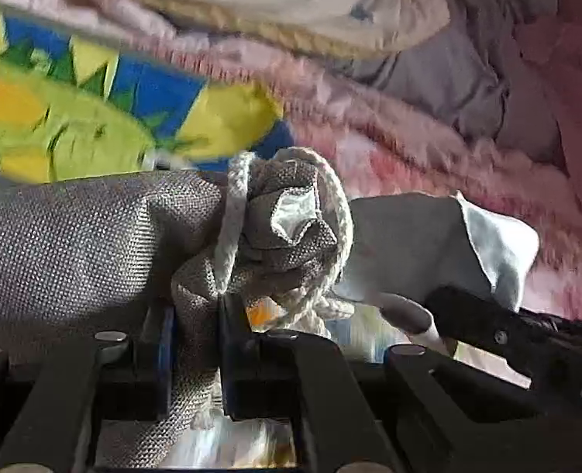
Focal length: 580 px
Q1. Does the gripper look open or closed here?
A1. It's hard to tell from this view.

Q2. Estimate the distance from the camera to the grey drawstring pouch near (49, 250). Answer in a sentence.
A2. The distance from the camera to the grey drawstring pouch near (49, 250) comes out to 135 mm.

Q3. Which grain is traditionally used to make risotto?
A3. Rice, often arborio.

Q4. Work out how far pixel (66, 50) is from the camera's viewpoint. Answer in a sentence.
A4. The depth of pixel (66, 50) is 542 mm.

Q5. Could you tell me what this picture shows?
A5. A grey fabric bag with a pale cord lies on colourful patterned cloth, with dark gripper parts along the bottom of the view.

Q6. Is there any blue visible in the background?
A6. Yes, at the upper left.

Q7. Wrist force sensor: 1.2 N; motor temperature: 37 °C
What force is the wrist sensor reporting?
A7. The wrist force sensor reads 1.2 N.

